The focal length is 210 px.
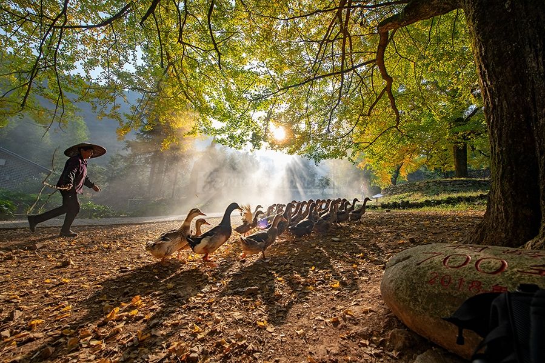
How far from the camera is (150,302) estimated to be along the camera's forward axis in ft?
10.1

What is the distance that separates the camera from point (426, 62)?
8555mm

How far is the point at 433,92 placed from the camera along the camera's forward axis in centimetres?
1034

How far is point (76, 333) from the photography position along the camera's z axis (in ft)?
7.95

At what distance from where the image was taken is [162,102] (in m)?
9.40

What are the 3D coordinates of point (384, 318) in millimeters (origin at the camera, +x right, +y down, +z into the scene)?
(1259, 1538, 2365)

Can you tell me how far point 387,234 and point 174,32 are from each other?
33.6 feet

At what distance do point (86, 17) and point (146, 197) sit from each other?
27.4m

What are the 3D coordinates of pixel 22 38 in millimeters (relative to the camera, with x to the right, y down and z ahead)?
(-8042, -4595, 6770)

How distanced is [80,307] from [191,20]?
9.16m

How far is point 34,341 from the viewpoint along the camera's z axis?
2293mm

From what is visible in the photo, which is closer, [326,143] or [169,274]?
[169,274]

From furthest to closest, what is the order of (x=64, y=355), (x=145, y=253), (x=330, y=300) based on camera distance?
(x=145, y=253)
(x=330, y=300)
(x=64, y=355)

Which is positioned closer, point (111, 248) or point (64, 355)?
point (64, 355)

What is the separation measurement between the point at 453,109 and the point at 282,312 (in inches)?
713

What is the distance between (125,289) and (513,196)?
19.1 feet

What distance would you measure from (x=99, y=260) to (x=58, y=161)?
153 ft

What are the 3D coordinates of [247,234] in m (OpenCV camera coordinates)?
(-1.05, 2.23, 8.91)

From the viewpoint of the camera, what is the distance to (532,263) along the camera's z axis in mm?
1770

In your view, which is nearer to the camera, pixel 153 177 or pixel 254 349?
pixel 254 349

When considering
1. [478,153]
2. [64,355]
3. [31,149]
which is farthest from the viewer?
[31,149]

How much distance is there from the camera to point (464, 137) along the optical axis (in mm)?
17250

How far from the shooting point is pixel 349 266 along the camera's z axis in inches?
163
